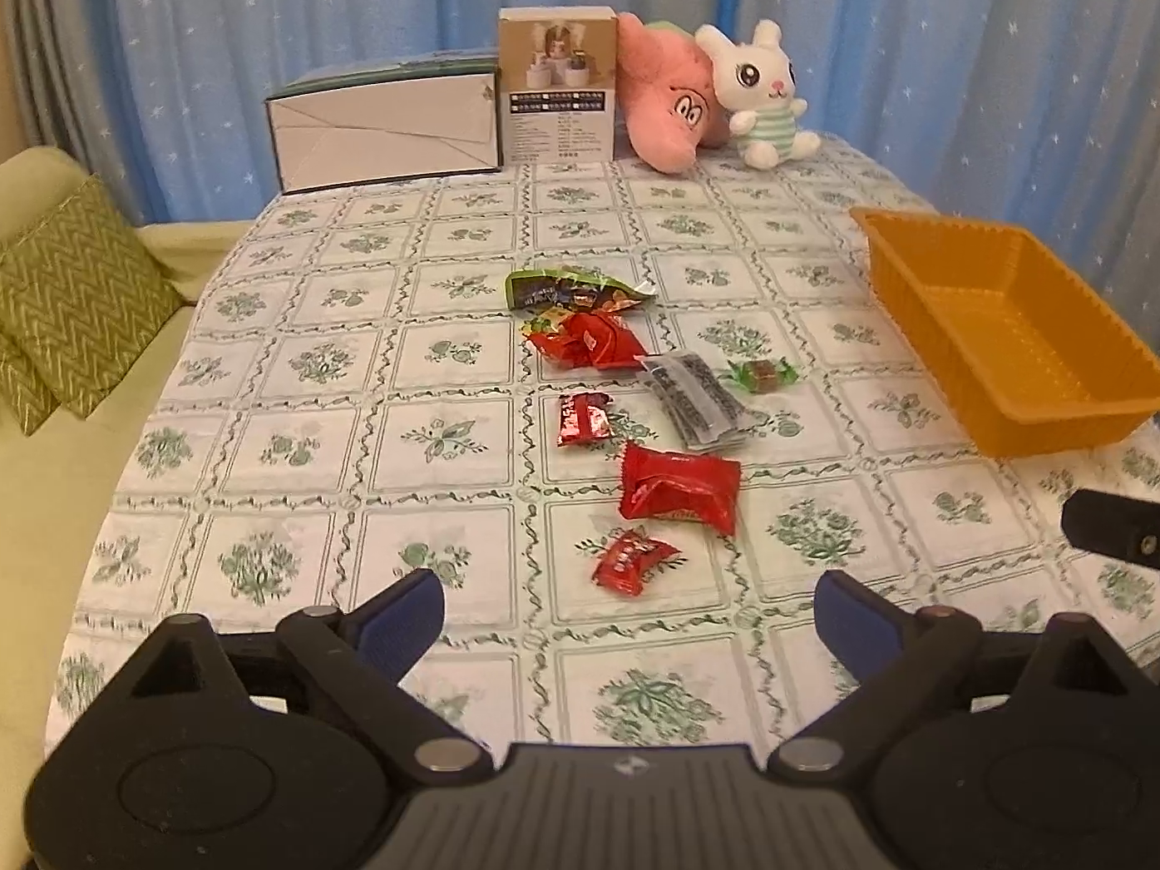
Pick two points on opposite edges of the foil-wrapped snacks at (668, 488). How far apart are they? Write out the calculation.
Physical span ≈ 6.1 cm
Edge pixels: (621, 480), (737, 500)
Span in pixels = √((737 − 621)² + (500 − 480)²) = 118 px
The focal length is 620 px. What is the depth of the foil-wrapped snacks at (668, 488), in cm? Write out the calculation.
Distance from the camera = focal length × physical span / span in pixels = 620 × 6.1 / 118 = 32.1 cm
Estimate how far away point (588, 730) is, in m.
0.243
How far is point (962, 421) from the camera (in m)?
0.388
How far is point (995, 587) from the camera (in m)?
0.296
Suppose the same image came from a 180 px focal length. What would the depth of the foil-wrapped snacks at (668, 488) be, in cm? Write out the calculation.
Distance from the camera = focal length × physical span / span in pixels = 180 × 6.1 / 118 = 9.3 cm
